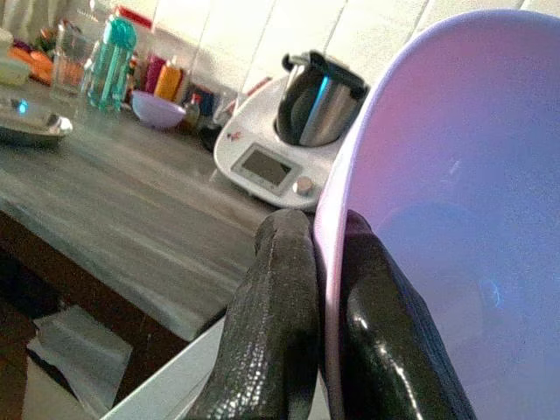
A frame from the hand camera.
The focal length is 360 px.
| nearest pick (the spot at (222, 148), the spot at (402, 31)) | the spot at (222, 148) |
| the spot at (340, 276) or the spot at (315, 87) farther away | the spot at (315, 87) |
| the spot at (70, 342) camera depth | 77.3 centimeters |
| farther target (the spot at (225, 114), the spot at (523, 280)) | the spot at (225, 114) |
